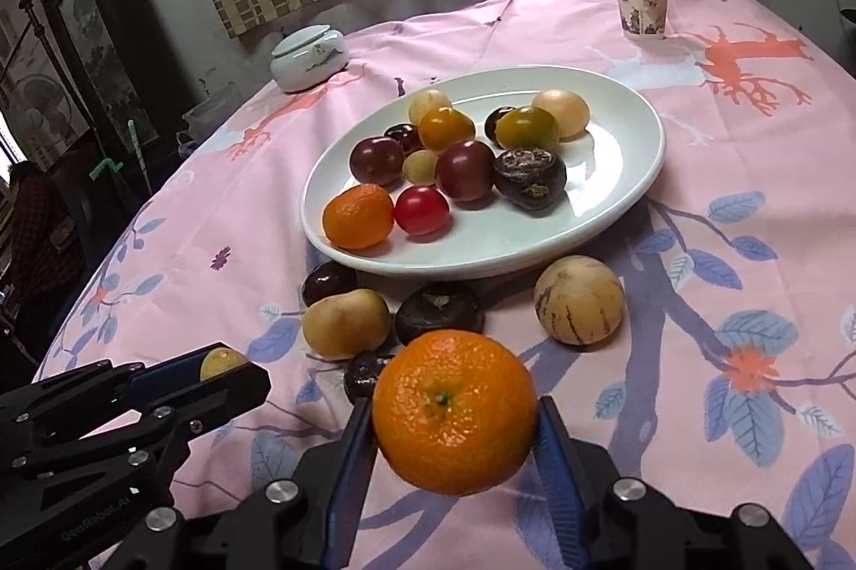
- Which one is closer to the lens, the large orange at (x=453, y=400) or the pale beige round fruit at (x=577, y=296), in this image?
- The large orange.
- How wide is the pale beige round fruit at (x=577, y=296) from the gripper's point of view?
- 41 millimeters.
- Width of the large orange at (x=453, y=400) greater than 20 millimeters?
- Yes.
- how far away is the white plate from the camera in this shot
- 262 millimeters.
